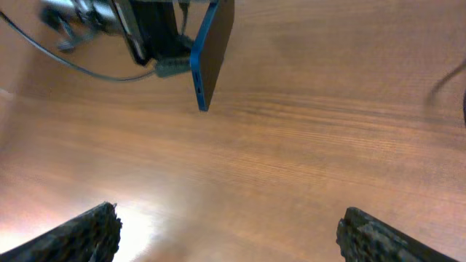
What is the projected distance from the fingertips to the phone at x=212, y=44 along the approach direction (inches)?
6.6 inches.
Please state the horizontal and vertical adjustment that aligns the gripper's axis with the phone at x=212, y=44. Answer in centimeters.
1.9 centimeters left, then 5.3 centimeters up.
